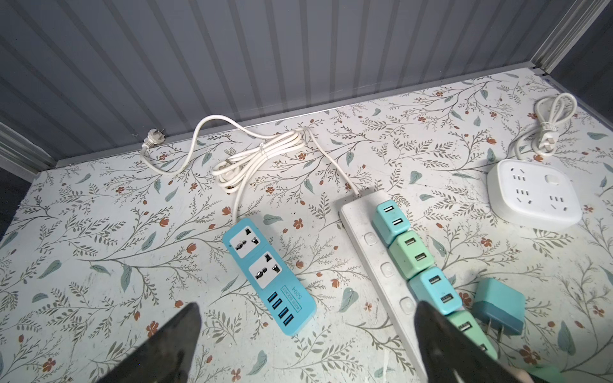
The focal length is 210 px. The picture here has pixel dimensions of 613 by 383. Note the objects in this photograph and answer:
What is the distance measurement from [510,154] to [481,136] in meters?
0.06

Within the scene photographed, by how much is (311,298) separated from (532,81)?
646mm

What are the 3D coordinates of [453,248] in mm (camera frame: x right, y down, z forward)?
(213, 77, 313)

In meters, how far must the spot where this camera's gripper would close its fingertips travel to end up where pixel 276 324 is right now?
0.22

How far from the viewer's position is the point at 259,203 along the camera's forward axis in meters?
0.37

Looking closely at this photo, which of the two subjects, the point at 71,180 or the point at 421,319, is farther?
the point at 71,180

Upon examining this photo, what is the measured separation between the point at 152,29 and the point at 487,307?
597mm

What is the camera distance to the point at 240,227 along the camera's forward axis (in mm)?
319

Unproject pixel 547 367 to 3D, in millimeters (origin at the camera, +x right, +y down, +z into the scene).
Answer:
(250, 172, 223)

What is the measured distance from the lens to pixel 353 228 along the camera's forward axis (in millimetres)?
305

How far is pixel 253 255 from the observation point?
297 mm

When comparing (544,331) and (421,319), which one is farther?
(544,331)

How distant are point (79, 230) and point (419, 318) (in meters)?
0.52

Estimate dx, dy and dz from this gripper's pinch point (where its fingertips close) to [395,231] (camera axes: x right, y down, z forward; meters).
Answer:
(0.105, -0.007, 0.158)

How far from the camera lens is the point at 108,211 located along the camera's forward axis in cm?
38.4

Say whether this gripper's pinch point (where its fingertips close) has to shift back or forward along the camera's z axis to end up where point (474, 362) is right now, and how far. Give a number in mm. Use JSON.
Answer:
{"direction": "back", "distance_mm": 33}

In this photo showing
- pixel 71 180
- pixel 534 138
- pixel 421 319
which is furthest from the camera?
pixel 71 180

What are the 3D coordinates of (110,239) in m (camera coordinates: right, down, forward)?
(-0.326, 0.074, 0.356)

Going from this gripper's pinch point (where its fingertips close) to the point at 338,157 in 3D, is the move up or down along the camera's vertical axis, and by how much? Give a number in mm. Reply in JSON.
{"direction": "up", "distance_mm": 112}

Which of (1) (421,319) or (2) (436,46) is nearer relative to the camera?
(1) (421,319)

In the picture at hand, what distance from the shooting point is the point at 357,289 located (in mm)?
294

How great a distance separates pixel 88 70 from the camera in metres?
0.37

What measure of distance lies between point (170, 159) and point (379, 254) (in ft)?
1.40

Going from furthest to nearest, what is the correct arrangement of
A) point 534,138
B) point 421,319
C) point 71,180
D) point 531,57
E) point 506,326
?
point 531,57, point 71,180, point 534,138, point 506,326, point 421,319

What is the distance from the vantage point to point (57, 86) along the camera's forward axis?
14.86 inches

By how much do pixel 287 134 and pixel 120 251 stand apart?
0.34 m

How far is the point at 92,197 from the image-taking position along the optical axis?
0.40 m
